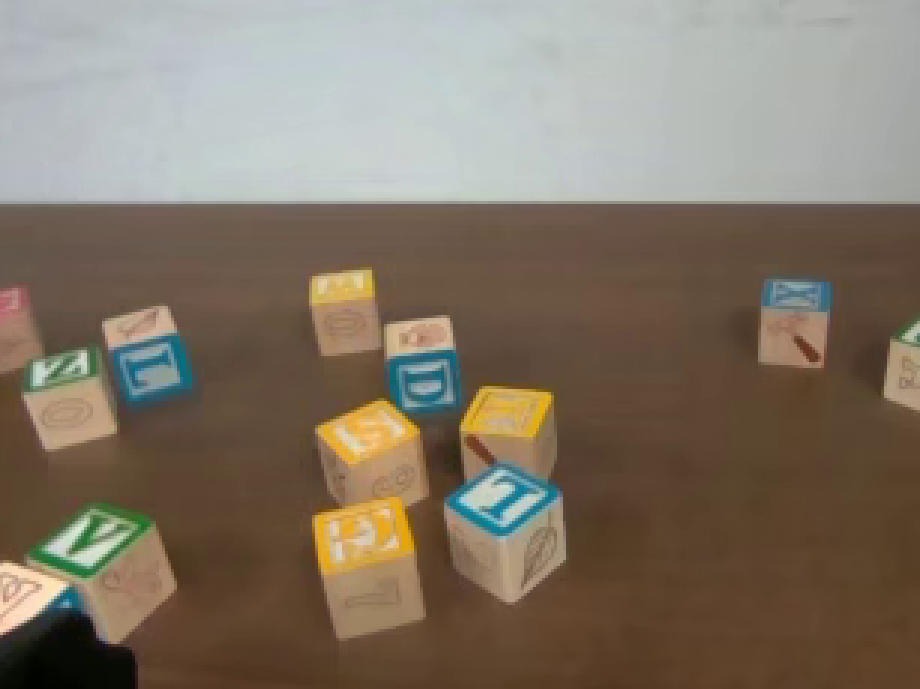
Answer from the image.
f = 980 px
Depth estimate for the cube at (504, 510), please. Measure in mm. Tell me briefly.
Seen from the camera, the cube at (504, 510) lies at a depth of 326 millimetres.

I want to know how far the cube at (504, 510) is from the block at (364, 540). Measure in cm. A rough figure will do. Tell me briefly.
The block at (364, 540) lies at a distance from the cube at (504, 510) of about 5 centimetres.

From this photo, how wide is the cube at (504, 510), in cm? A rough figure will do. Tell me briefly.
To fit around the cube at (504, 510), the fingers should spread 4 centimetres.

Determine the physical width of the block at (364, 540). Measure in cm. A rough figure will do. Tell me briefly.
Side to side, the width of the block at (364, 540) is about 3 centimetres.

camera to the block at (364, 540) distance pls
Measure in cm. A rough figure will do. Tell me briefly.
The camera sees the block at (364, 540) at a depth of 32 centimetres.

